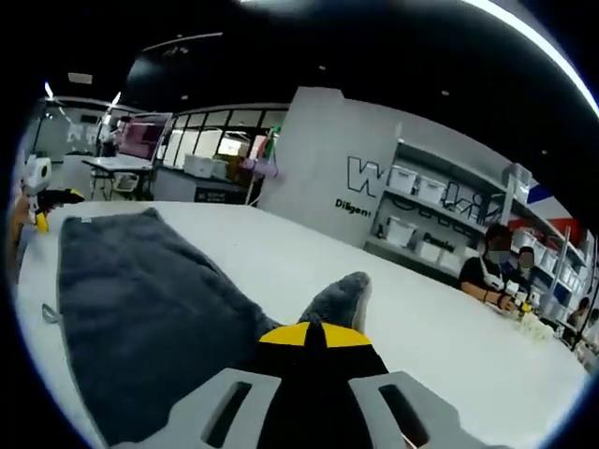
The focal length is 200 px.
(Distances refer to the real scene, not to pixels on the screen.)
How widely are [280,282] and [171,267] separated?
0.715 feet

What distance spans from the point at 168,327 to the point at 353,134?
2926 millimetres

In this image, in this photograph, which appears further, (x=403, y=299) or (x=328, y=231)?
(x=328, y=231)

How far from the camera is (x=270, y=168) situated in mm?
2432

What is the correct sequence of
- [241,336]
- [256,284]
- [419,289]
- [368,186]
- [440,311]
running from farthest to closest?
[368,186]
[419,289]
[440,311]
[256,284]
[241,336]

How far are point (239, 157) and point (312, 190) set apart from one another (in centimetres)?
123.6

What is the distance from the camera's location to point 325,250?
771 millimetres

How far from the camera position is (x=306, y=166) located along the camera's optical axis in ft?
8.981

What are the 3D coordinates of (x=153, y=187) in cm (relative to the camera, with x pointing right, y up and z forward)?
(-243.4, 72.0, 226.0)

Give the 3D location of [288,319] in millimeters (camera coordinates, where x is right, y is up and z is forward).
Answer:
(-35, -132, 286)

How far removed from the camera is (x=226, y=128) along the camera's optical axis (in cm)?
402.4

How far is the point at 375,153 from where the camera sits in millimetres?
2476

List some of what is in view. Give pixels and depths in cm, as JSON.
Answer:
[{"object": "table", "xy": [421, 327], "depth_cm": 36.1}]

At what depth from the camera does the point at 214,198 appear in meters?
2.315

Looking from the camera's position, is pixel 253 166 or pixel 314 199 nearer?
pixel 253 166

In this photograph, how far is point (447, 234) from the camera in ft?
7.251

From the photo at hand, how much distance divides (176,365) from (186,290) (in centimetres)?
13.4

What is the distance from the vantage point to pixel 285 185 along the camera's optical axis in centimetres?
283.0
